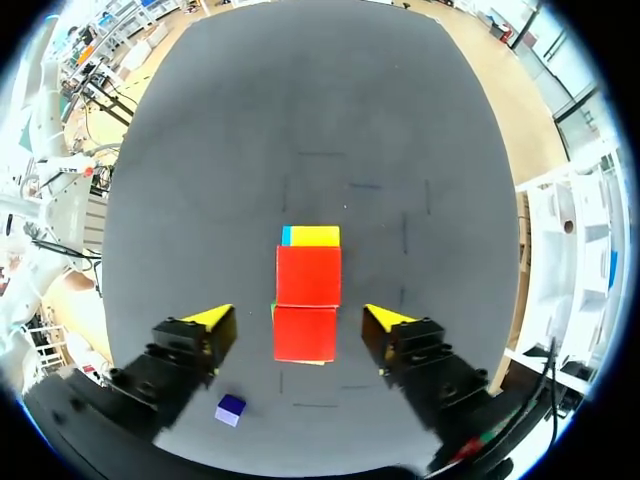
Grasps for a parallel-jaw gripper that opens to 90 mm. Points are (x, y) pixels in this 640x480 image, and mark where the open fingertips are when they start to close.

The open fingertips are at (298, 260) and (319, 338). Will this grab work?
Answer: No

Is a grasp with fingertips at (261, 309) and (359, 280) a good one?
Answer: Yes

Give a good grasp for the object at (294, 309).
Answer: [[267, 297], [351, 302]]

